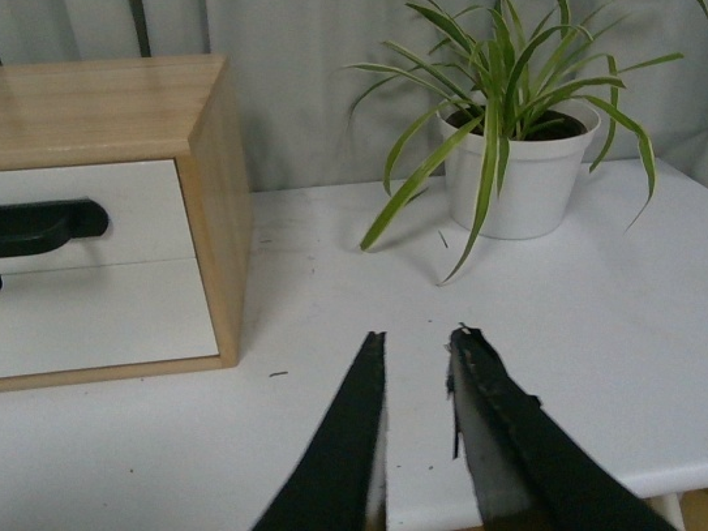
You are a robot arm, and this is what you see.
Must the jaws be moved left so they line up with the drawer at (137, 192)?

yes

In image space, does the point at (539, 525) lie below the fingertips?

yes

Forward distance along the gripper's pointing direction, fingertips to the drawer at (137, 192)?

roughly 23.9 cm

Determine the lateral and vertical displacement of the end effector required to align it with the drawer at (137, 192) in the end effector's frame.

left: 15.4 cm / down: 8.8 cm

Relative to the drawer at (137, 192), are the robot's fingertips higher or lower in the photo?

lower

